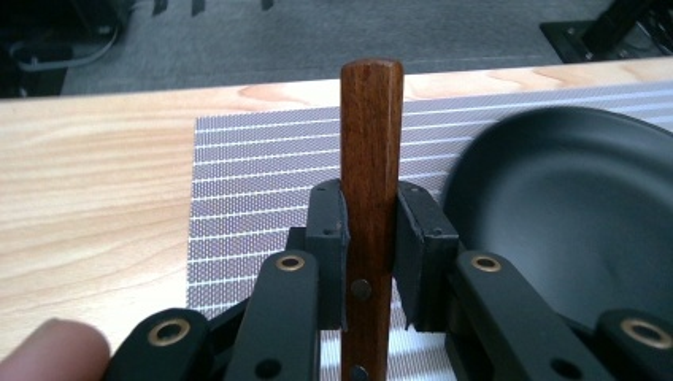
**Next, the distance between the spot at (313, 140) and the spot at (64, 83). [cm] Round it.**
127 centimeters.

**Answer this for the image: the spot at (313, 140) closer to the camera than the spot at (497, 227)? Yes or no?**
No.

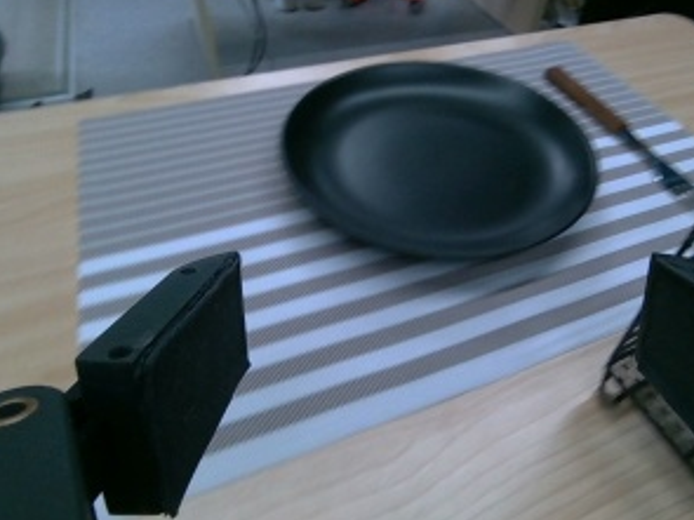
**Next, the distance between the spot at (674, 38) and the spot at (497, 410). [cm] Round it.**
49 centimeters.

**Answer this for the image: the spot at (426, 415) closer to the camera than the spot at (281, 95)? Yes or no?**
Yes.

